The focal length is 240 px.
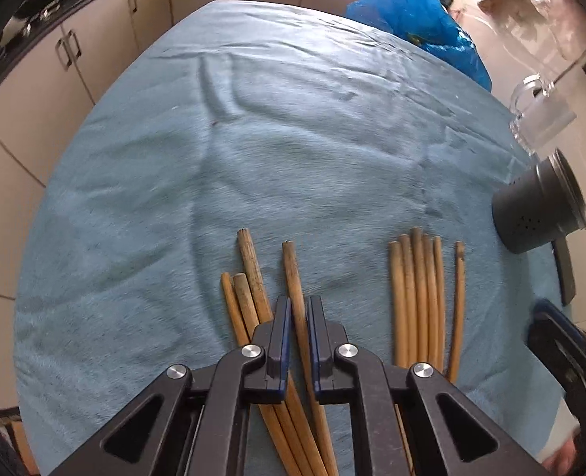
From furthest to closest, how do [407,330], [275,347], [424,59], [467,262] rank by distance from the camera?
[424,59] → [467,262] → [407,330] → [275,347]

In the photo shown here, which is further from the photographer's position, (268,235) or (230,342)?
(268,235)

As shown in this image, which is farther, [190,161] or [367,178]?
[367,178]

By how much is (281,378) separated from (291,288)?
6.2cm

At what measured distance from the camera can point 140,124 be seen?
0.149 metres

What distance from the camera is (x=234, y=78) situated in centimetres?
18.0

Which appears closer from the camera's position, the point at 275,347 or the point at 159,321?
the point at 275,347

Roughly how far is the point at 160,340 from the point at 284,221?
0.328ft

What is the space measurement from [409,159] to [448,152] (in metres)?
0.065

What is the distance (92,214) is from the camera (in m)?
0.122

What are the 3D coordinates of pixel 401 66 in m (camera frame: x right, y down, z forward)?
(0.147, -0.236, 0.246)

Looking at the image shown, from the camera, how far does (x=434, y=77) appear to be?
0.259 meters

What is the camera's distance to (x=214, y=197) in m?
0.141

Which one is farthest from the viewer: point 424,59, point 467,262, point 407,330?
point 424,59

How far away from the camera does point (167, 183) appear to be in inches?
5.46

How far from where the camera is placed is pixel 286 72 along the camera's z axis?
0.194 m

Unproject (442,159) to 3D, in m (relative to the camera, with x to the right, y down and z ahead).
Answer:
(0.143, -0.077, 0.194)

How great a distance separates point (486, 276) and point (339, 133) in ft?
0.586

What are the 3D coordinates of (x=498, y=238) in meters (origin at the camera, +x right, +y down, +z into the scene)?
(0.207, 0.000, 0.180)

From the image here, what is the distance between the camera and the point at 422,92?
0.230 meters

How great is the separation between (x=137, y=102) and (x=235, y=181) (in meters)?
0.130

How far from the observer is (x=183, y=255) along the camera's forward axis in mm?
128

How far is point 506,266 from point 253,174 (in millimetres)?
250
